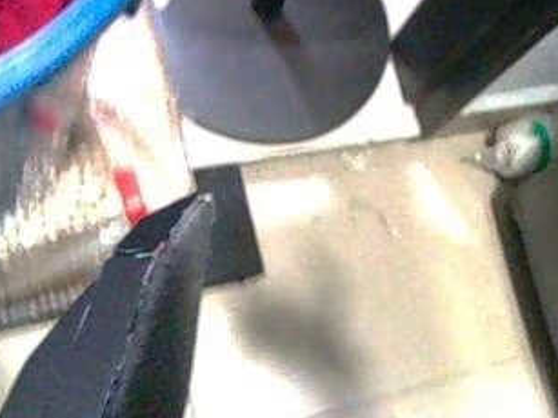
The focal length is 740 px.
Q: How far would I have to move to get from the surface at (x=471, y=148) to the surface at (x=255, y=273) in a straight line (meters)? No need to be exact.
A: 0.36 meters
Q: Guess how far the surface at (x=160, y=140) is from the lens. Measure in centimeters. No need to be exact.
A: 59 centimeters
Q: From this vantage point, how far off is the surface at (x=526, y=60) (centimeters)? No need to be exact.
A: 78 centimeters
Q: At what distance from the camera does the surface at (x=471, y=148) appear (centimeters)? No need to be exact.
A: 100 centimeters
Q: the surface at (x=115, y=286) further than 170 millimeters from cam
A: no
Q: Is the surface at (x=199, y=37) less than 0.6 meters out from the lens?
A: no
